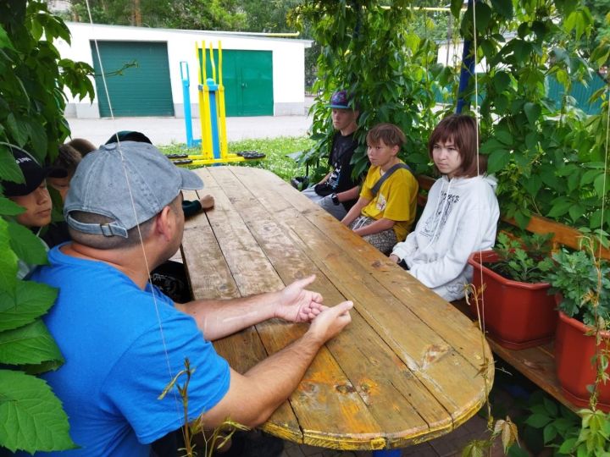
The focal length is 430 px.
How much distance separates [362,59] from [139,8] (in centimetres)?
366

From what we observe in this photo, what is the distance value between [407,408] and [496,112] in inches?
64.4

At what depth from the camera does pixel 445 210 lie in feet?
7.26

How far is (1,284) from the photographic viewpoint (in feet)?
2.30

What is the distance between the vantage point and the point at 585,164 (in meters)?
1.69

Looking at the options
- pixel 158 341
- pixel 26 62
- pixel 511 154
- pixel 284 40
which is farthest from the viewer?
pixel 284 40

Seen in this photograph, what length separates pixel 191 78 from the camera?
15742 millimetres

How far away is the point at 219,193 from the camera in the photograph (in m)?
3.04

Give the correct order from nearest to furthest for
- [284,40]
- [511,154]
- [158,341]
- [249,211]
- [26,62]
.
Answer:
1. [158,341]
2. [26,62]
3. [511,154]
4. [249,211]
5. [284,40]

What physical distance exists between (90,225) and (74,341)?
10.6 inches

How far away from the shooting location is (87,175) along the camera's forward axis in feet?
3.40

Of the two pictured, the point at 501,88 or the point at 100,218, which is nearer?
the point at 100,218

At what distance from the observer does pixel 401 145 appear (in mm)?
2744

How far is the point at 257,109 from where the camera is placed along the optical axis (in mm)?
16781

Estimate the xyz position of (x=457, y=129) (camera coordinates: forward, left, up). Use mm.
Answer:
(2105, -753, 486)

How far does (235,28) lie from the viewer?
56.9 feet

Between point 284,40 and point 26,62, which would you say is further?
point 284,40

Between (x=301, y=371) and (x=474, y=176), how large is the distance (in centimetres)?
147

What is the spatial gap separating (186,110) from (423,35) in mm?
6796

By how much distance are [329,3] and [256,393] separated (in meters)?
3.35

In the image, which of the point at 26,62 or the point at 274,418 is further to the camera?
the point at 26,62

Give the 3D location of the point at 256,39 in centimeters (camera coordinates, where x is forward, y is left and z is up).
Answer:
(1503, 171, 665)

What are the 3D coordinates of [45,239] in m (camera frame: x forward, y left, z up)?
(1.89, 1.15, -0.05)
